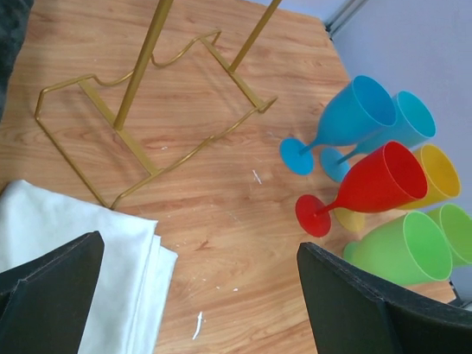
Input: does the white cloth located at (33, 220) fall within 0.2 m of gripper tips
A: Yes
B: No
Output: B
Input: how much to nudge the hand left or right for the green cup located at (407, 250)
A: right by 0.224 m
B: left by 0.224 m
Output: A
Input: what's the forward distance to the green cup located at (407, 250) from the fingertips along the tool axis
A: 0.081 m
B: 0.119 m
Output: B
